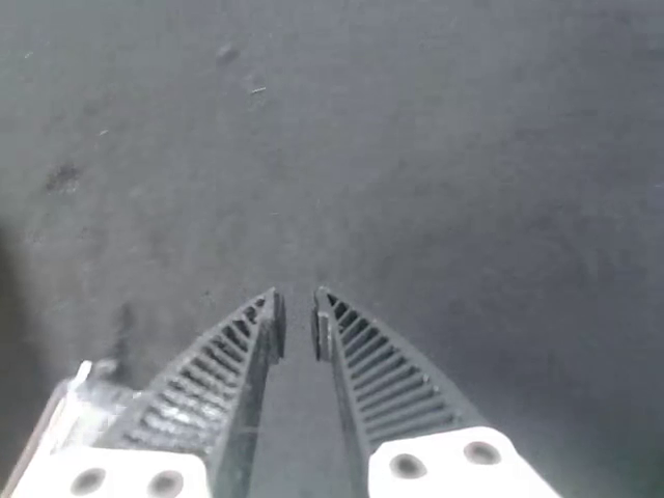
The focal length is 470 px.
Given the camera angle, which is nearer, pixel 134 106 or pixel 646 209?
pixel 646 209

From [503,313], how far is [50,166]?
0.200 metres

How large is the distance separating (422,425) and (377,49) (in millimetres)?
155

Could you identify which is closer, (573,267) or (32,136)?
(573,267)

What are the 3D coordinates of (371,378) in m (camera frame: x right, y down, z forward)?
(0.010, 0.028, 0.099)

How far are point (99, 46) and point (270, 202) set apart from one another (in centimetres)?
12.0

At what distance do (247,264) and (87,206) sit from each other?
7.9 cm

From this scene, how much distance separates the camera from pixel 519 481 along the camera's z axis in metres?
0.073

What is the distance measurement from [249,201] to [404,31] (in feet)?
0.307

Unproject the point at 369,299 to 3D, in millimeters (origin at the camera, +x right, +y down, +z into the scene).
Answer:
(16, 20, 170)

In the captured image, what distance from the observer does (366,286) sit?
0.562 feet

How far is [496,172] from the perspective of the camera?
0.563 ft

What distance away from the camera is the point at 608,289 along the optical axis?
0.155 metres

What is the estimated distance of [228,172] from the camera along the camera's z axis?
0.636 feet

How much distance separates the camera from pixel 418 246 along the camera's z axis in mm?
171

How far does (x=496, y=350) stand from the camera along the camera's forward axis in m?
0.158

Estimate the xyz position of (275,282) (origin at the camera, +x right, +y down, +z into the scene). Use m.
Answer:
(-0.019, 0.015, 0.179)

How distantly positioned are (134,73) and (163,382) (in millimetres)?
169

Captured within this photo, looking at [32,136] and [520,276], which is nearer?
[520,276]

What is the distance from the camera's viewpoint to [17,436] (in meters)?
0.184

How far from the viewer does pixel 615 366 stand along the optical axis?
0.490ft
